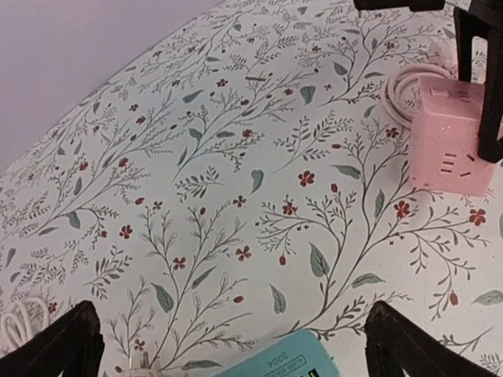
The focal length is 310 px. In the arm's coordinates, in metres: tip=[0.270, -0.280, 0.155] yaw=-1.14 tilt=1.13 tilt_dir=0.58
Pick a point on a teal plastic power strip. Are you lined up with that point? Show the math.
Teal plastic power strip: at (296, 363)
Spot straight below the gripper: (284, 350)
Offset right in the image ≈ 0.008 m
Offset up in the image ≈ -0.009 m
Image right, in the arm's axes = (cos(yaw), sin(yaw)) = (cos(-1.14), sin(-1.14)) = (0.418, -0.909)
Image up, in the arm's axes = (-sin(yaw), cos(yaw)) = (0.909, 0.418)
Move = offset right * image right + offset up * image up = 0.008 * (0.418, -0.909) + (-0.009) * (0.909, 0.418) = (-0.005, -0.011) m
Goal = tip + move = (0.270, -0.280) + (-0.005, -0.011) = (0.265, -0.291) m
Distance to move = sqrt((-0.005)^2 + (-0.011)^2) = 0.012 m
Lined up (within 0.02 m)? 0.012 < 0.02, so yes
